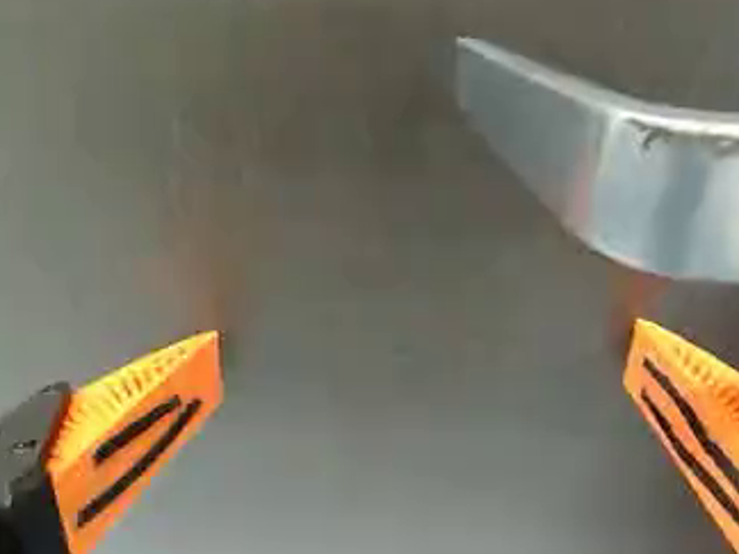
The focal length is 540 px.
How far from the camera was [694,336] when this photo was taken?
0.178 meters

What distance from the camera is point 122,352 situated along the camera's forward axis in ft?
0.582

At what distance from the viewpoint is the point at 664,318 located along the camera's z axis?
6.80 inches

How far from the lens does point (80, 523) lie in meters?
0.131

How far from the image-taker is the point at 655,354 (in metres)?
0.158

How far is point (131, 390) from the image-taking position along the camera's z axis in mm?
145
